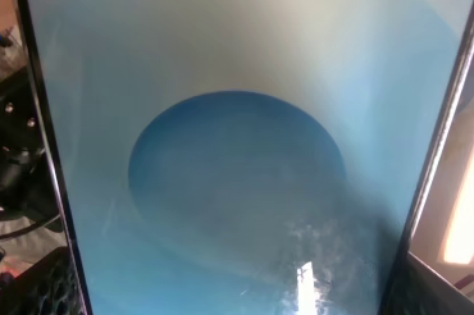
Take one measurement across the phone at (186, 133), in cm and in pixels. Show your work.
Real size ≈ 7.2 cm
Opposite edges: (42, 133), (445, 133)
Size in the image = 445 - 42 = 403 px
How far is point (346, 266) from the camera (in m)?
0.087
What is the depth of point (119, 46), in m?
0.068
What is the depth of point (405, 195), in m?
0.078
